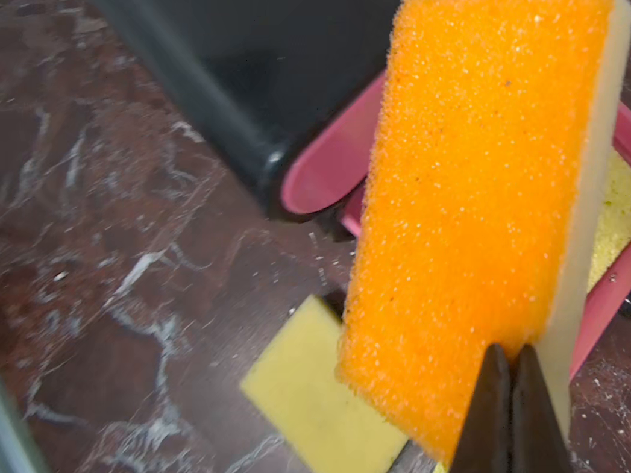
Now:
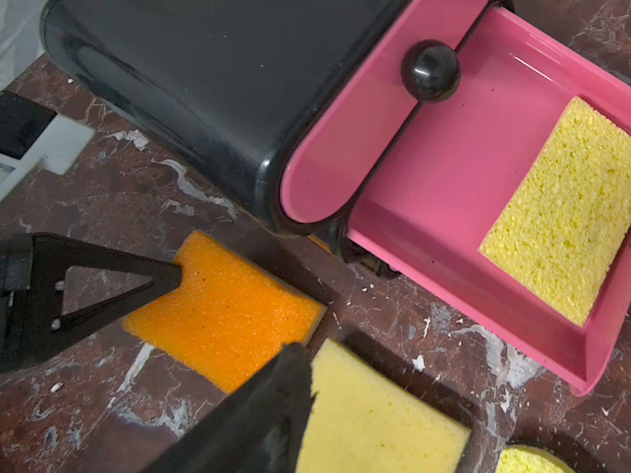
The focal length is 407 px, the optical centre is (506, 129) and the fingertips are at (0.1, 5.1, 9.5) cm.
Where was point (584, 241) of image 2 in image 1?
[566, 266]
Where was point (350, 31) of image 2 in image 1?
[374, 38]
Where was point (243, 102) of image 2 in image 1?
[260, 91]
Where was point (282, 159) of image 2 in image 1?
[289, 160]
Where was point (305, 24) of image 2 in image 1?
[332, 18]
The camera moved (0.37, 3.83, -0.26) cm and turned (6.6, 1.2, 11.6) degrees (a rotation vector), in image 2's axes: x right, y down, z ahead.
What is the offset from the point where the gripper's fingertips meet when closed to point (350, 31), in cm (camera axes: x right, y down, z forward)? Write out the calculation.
In image 1: (374, 38)
Lens distortion: small
Without the rotation = (374, 38) rotated by (-6.6, -1.2, -11.6) degrees = (356, 114)
Parallax in y = 114 − 31 = 83 px
Pixels from centre = 114 − 129 = -15 px
Depth = (focal length × move down − pixels from centre × move ahead) / parallax = (407 × 3.83 − (-15) × (-0.26)) / 83 = (1558.81 − 3.9) / 83 = 1554.91 / 83 = 18.7 cm
Right of the camera ≈ -7.2 cm
Down from the camera ≈ -4.3 cm
From the fingertips = (right, down, depth) − fingertips = (-7.2, -4.3, 18.7) − (0.1, 5.1, 9.5) = (-7.3, -9.4, 9.2) cm
Between the fingers? no
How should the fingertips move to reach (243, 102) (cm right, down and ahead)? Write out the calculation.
In image 1: (260, 91)
Lens distortion: small
Without the rotation = (260, 91) rotated by (-6.6, -1.2, -11.6) degrees = (250, 189)
Parallax in y = 189 − 102 = 87 px
Pixels from centre = 189 − 129 = 60 px
Depth = (focal length × move down − pixels from centre × move ahead) / parallax = (407 × 3.83 − 60 × (-0.26)) / 87 = (1558.81 − (-15.6)) / 87 = 1574.41 / 87 = 18.1 cm
Right of the camera = (x − centre x) × depth / focal length = (243 − 506) × 18.1 / 407 = -11.7 cm
Down from the camera = (y − centre y) × depth / focal length = (102 − 129) × 18.1 / 407 = -1.2 cm
From the fingertips = (right, down, depth) − fingertips = (-11.7, -1.2, 18.1) − (0.1, 5.1, 9.5) = (-11.8, -6.3, 8.6) cm
Between the fingers? no
